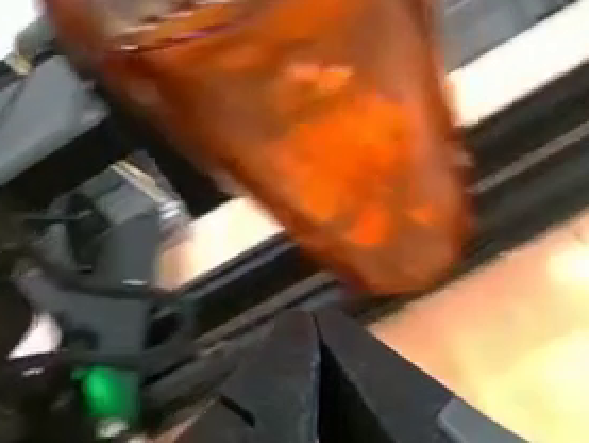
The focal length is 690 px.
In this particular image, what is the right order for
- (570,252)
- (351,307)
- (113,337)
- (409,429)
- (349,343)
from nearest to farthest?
(409,429) → (349,343) → (570,252) → (351,307) → (113,337)

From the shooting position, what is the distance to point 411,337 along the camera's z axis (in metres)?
0.260

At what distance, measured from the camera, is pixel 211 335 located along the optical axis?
30.0 centimetres

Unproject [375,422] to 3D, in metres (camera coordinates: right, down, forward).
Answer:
(0.008, 0.020, 0.071)

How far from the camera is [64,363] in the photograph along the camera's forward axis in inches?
11.20

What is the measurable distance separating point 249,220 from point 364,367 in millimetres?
327

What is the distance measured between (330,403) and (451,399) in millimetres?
16

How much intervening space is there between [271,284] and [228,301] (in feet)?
0.070

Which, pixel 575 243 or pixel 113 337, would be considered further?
pixel 113 337

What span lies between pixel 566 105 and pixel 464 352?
13.1 centimetres

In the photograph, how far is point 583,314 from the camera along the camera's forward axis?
0.752 feet

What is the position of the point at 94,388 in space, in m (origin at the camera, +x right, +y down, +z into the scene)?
(-0.083, 0.069, 0.281)

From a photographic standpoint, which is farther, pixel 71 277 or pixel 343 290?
pixel 71 277

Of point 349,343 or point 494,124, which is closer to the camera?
point 349,343

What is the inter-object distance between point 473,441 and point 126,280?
335mm

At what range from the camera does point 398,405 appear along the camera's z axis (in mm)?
74

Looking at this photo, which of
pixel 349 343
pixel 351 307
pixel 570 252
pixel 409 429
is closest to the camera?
pixel 409 429

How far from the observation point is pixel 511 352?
0.230 m

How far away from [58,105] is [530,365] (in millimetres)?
555

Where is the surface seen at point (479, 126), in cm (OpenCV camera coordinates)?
(8.5, -4.4, 32.4)

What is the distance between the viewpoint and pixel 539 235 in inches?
10.65

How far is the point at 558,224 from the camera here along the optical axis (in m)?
0.270

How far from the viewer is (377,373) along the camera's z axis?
8.2cm
